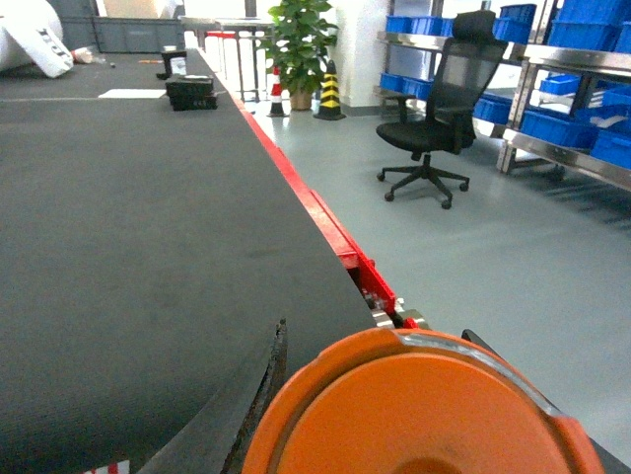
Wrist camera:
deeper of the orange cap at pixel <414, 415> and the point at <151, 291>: the point at <151, 291>
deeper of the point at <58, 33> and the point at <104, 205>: the point at <58, 33>
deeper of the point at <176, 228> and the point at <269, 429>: the point at <176, 228>
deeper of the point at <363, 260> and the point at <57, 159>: the point at <57, 159>
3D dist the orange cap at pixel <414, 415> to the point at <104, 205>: 0.717 metres
